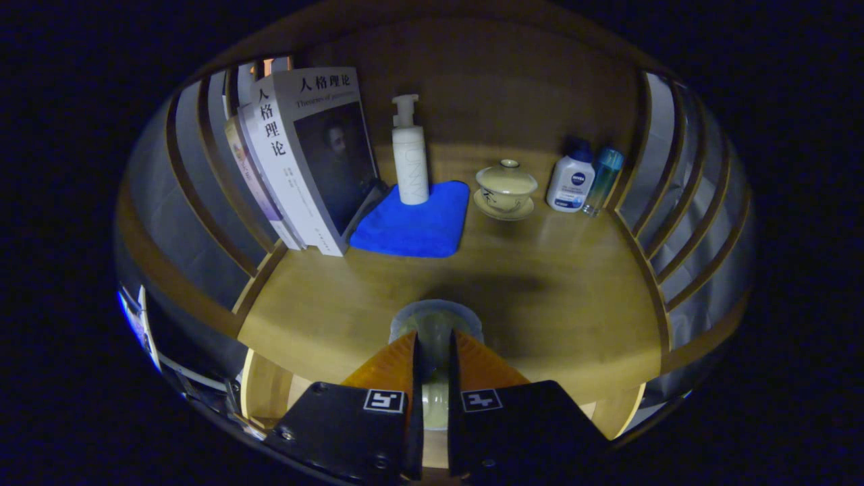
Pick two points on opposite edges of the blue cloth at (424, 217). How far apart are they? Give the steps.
True size ≈ 12.4 cm
Edge pixels: (369, 213), (463, 221)
Apparent size = sqrt((463 - 369)^2 + (221 - 213)^2) = 94 px
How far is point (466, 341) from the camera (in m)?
0.12
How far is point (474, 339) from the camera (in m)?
0.13
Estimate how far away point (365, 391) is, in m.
0.06
